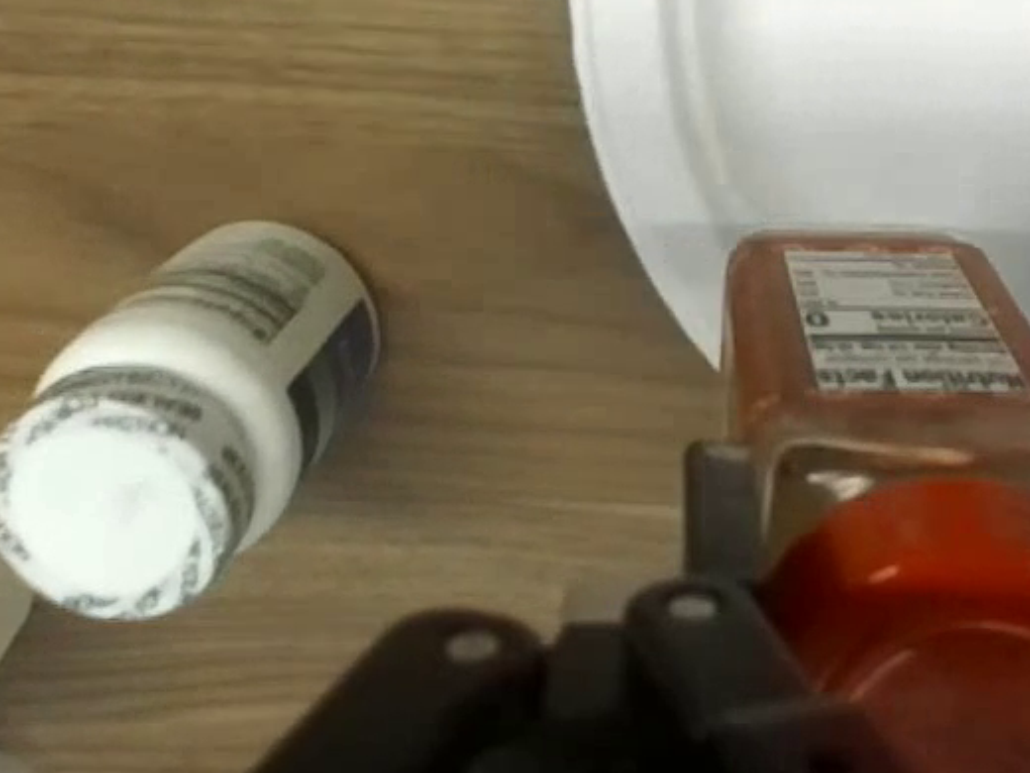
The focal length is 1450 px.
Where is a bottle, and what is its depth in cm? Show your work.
Position in the image: (193, 403)
Edges: (94, 326), (278, 517)
Size in pixels = sqrt((278 - 94)^2 + (517 - 326)^2) = 265 px
Actual size ≈ 4.3 cm
Distance from the camera = focal length * actual size / size in pixels = 1450 * 4.3 / 265 = 23.5 cm
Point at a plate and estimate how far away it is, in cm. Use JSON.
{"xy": [906, 46], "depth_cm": 27.4}
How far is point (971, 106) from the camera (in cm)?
27.7
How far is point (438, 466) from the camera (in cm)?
31.4
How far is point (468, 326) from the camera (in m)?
0.302
